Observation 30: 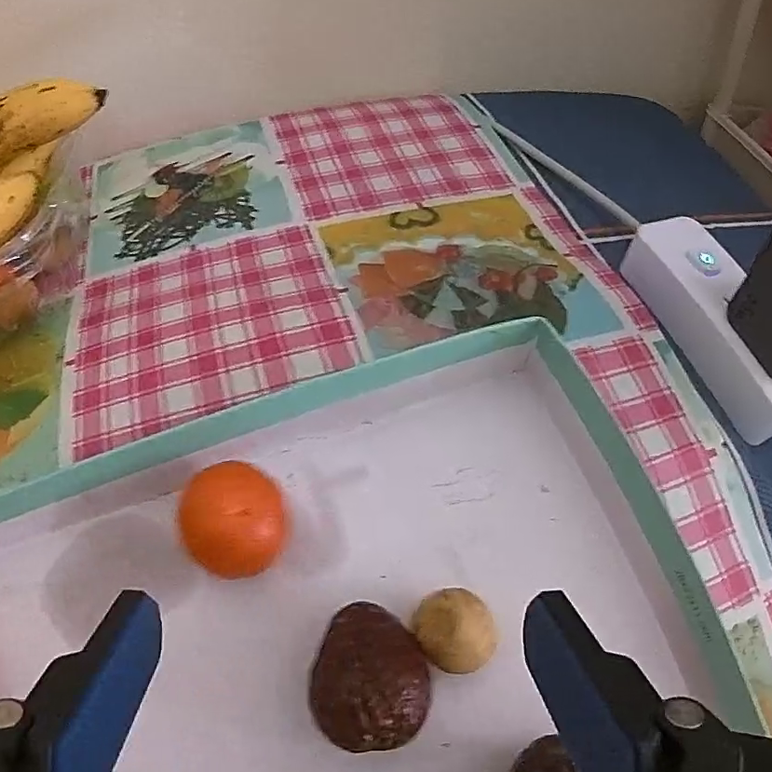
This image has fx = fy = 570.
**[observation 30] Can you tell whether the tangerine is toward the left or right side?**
left

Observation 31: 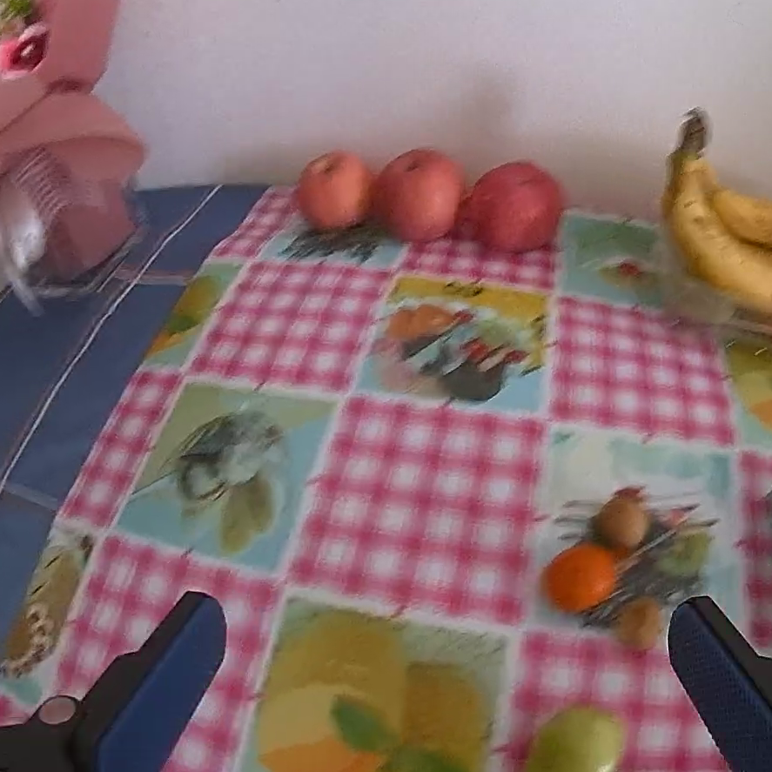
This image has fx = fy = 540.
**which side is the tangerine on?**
right

